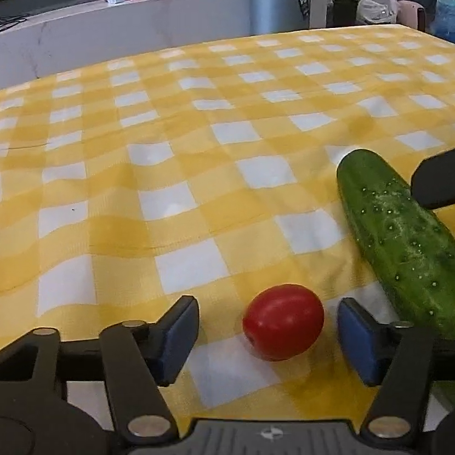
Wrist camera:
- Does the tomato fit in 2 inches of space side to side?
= yes
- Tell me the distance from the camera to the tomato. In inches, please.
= 5.7
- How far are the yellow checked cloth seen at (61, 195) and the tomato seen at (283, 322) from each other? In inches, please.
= 6.4
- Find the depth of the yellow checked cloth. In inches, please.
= 8.9
